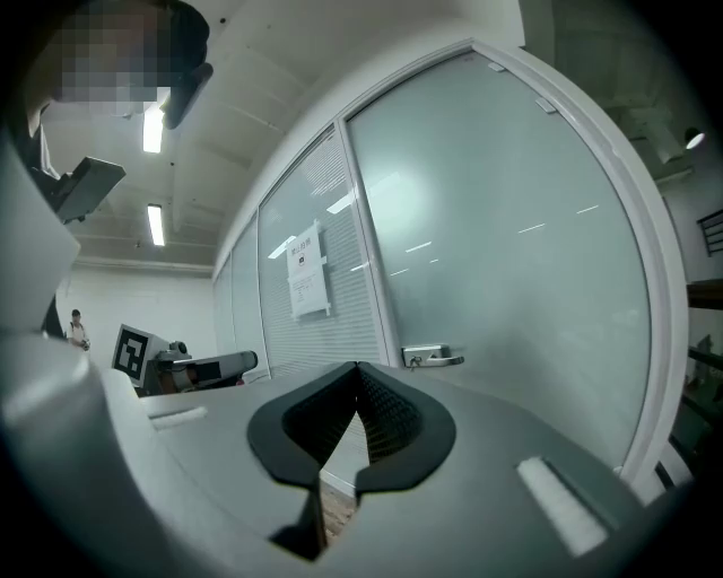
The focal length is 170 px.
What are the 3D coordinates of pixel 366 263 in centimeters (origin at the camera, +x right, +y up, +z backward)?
(1.3, 8.0, -62.9)

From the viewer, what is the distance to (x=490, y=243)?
16.37 inches

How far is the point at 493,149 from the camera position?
384mm

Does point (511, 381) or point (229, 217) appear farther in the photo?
point (229, 217)

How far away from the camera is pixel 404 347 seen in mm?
570

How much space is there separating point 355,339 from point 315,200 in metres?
0.750

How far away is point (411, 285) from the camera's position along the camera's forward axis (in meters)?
0.562

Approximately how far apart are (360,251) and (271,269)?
0.820m

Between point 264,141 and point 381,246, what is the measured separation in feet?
7.910

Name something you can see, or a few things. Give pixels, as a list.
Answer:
- glass door (510, 225)

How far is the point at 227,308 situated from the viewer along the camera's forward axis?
2.186 m

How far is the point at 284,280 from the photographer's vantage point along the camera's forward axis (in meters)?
1.027

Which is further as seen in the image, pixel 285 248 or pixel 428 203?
pixel 285 248

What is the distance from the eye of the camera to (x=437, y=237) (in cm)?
51.0

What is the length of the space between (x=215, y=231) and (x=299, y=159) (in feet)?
13.382

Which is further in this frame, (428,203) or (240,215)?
(240,215)

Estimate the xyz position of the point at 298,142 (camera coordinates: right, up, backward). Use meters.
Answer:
(-0.480, 1.066, -1.013)

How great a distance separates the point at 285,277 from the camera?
1.018 m
